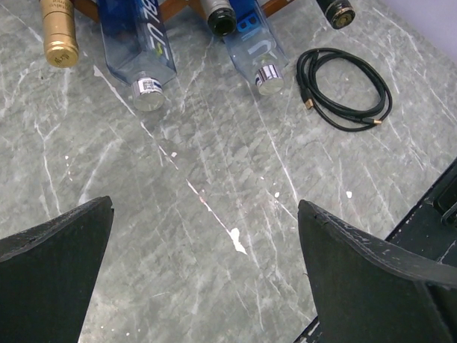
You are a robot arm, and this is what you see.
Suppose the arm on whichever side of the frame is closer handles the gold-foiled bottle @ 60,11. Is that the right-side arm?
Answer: no
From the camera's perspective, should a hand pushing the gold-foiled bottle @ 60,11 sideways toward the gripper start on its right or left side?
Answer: left
